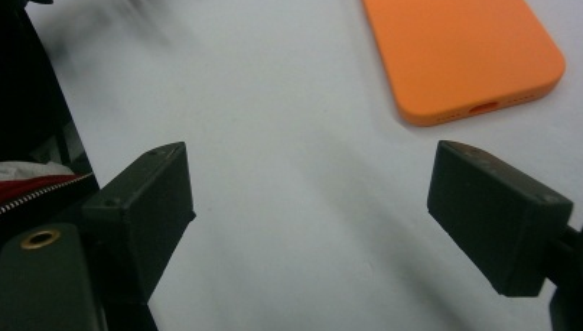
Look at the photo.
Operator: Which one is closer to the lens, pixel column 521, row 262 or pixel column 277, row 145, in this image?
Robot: Going with pixel column 521, row 262.
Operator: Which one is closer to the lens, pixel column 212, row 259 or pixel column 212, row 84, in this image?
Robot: Going with pixel column 212, row 259.
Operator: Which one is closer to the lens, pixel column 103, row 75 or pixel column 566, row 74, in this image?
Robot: Going with pixel column 566, row 74.
